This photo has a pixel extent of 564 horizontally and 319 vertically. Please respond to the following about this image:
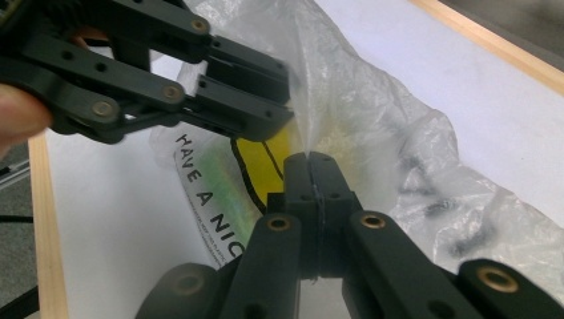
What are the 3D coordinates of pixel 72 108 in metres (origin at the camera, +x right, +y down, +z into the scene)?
(-0.074, -0.018, 0.101)

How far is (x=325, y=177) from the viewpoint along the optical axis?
93 mm

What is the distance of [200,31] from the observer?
0.11 metres

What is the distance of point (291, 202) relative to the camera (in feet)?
0.27

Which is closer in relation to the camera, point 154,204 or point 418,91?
point 154,204

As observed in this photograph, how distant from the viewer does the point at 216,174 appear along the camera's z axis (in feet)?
0.79

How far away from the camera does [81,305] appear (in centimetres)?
23.4

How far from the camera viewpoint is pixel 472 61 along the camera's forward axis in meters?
0.34

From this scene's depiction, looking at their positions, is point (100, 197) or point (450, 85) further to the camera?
point (450, 85)

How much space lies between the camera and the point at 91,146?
319 mm

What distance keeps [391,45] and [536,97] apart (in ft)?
0.54

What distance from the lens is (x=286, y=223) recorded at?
7.1 centimetres

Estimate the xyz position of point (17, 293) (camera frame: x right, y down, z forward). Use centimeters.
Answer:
(-84.0, 42.8, 91.9)

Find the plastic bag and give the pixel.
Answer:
[371,113]

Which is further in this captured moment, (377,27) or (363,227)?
(377,27)

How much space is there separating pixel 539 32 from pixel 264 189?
1716 millimetres

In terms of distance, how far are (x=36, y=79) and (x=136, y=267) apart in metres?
0.20

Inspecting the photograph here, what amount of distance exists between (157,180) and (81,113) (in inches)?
7.80
